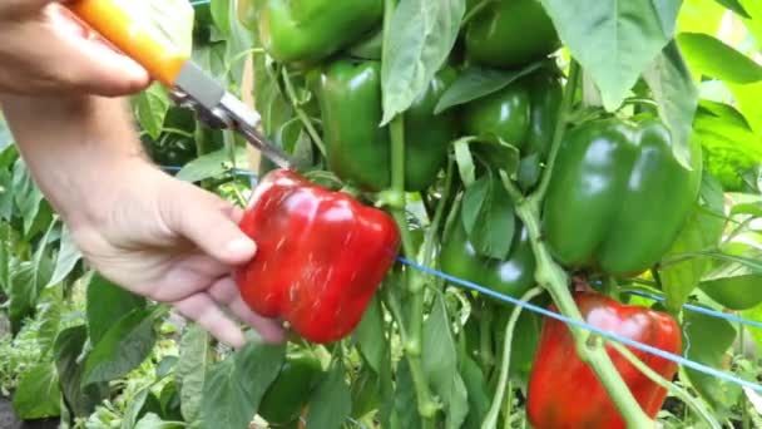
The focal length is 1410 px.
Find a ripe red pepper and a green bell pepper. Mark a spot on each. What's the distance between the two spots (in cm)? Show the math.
Ripe red pepper: pixel (313, 256), depth ~ 79.1 cm
Green bell pepper: pixel (618, 196), depth ~ 75.5 cm
Difference in the image plane ~ 16.8 cm
Depth difference = 79.1 - 75.5 = 3.6 cm
Straight-line distance = sqrt(difference in the image plane**2 + depth difference**2) = sqrt(16.8**2 + 3.6**2) = 17.2 cm
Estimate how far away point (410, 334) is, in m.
0.796
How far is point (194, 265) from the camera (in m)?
0.886
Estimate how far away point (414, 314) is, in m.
0.794
